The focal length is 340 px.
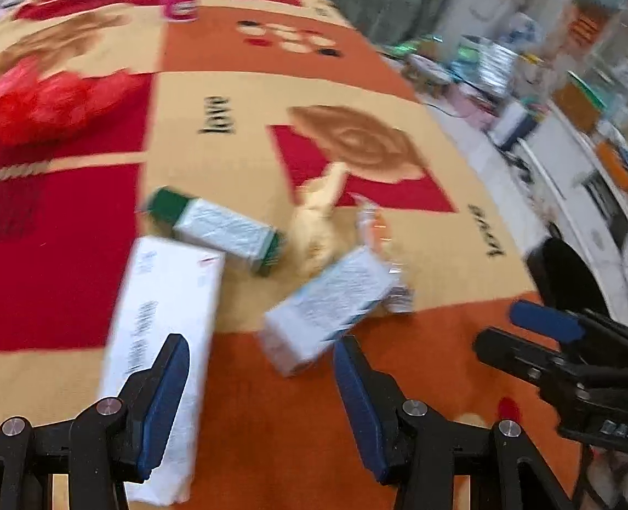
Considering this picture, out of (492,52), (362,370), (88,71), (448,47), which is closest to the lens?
(362,370)

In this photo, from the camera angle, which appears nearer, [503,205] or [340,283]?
[340,283]

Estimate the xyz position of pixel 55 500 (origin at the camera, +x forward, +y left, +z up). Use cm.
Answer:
(8.5, 10.9, -11.1)

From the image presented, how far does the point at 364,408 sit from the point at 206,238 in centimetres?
11.6

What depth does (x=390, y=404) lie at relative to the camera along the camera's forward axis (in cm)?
8.4

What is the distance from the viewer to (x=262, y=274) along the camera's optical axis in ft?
0.606

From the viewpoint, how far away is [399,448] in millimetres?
70

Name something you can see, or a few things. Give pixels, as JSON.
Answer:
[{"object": "long white tablet box", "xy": [156, 341]}]

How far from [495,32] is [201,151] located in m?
2.413

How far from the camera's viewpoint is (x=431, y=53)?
1.763 m

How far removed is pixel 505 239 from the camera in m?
0.300

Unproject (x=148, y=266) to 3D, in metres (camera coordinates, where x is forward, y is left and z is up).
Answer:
(0.146, 0.077, -0.005)

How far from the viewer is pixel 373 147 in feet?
0.974

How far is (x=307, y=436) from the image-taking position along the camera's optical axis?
0.148 m

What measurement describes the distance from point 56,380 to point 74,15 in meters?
0.509

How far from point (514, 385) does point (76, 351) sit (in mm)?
285

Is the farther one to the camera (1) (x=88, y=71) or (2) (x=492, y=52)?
(2) (x=492, y=52)

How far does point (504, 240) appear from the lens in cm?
29.9
